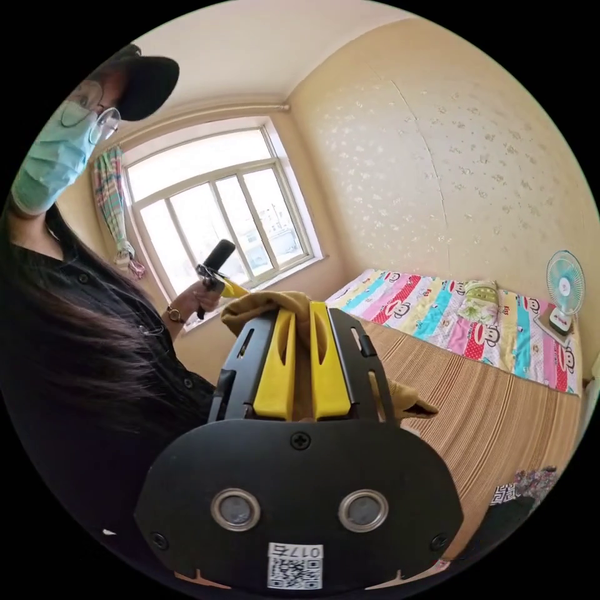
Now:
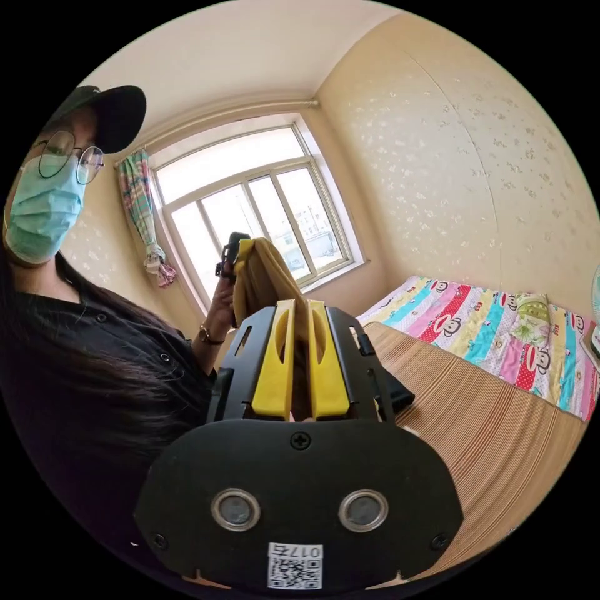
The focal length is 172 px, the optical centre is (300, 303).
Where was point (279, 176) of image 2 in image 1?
[245, 176]
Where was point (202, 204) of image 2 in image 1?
[170, 202]
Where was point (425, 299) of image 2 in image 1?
[379, 288]
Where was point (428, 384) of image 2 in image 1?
[381, 357]
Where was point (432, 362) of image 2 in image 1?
[383, 338]
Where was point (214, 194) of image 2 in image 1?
[182, 192]
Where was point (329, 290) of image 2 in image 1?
[290, 283]
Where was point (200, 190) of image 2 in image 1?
[169, 188]
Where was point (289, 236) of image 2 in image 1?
[252, 234]
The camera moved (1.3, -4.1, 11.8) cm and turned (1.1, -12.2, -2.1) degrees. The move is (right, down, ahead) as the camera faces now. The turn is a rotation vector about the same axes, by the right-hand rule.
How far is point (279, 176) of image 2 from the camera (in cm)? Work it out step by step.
Same point in image 1: (245, 176)
Lens distortion: too large to triangulate
Depth ~ 147.9 cm
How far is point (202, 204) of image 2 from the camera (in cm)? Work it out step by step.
Same point in image 1: (170, 202)
Lens distortion: too large to triangulate
Depth ~ 128.8 cm
